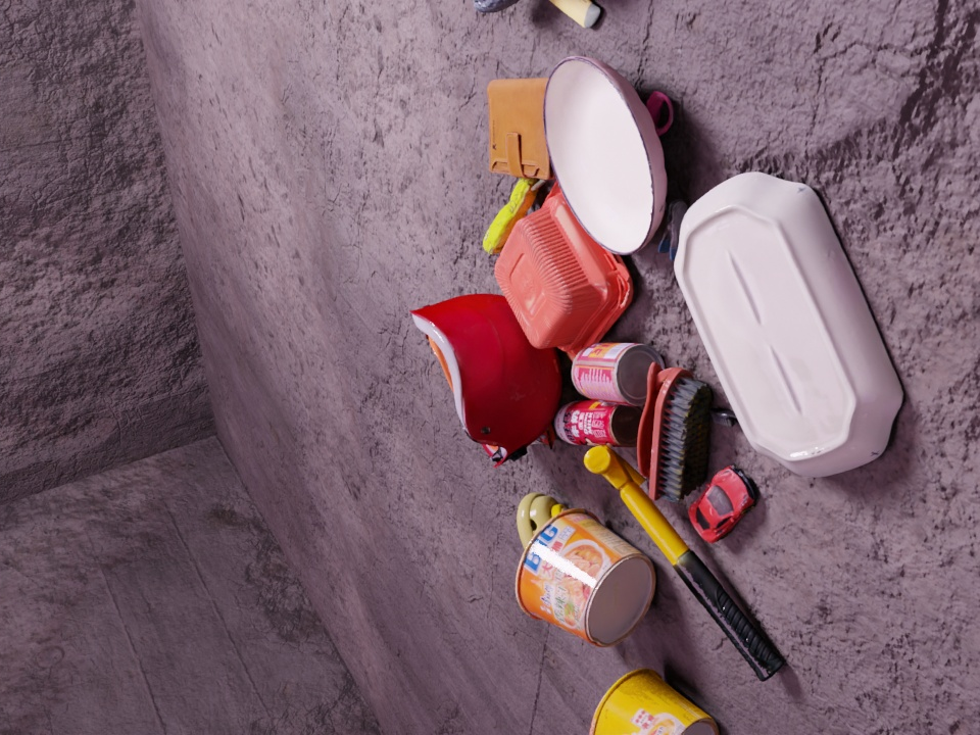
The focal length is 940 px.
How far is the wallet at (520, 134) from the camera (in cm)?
104.1
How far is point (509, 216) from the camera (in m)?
1.06
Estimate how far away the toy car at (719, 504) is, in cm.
96.2
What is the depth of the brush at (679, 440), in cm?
96.4
